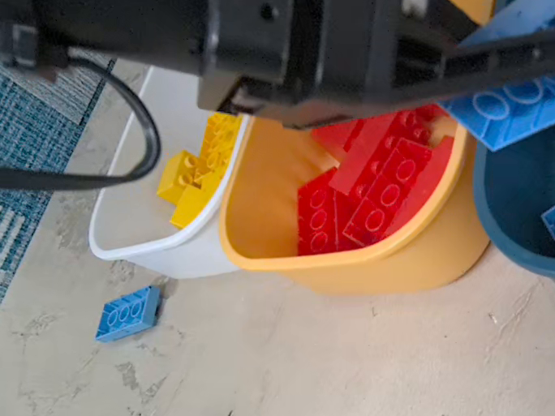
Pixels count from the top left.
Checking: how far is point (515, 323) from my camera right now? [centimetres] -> Its depth is about 24.4 cm.
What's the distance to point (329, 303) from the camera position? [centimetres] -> Estimated at 34.5 cm.
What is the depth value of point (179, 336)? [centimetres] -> It's about 44.7 cm away.
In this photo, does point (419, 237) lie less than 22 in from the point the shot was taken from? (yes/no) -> yes
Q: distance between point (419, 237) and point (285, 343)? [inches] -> Around 5.9 in.
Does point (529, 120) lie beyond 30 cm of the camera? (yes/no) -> no
